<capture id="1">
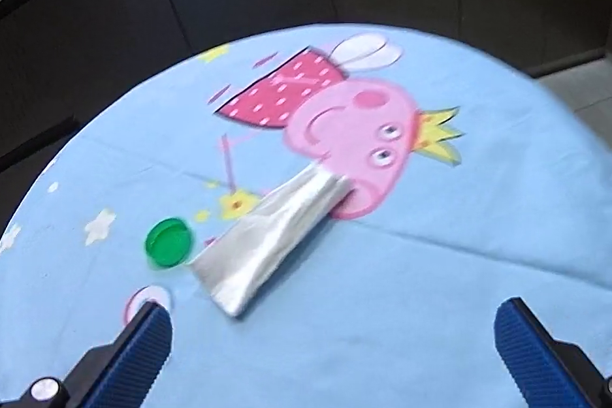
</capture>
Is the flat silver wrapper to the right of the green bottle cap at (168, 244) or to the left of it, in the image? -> Right.
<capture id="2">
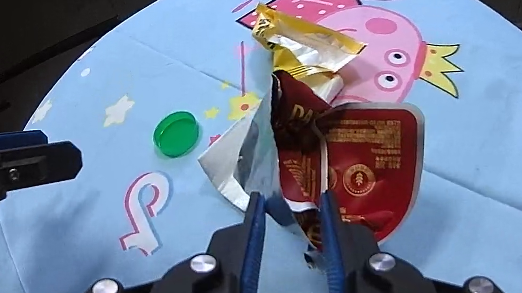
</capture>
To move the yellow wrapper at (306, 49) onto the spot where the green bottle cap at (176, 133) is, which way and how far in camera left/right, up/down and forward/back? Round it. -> Left 10 centimeters, then down 6 centimeters, then forward 0 centimeters.
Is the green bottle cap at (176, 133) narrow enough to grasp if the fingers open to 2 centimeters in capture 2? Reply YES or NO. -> NO.
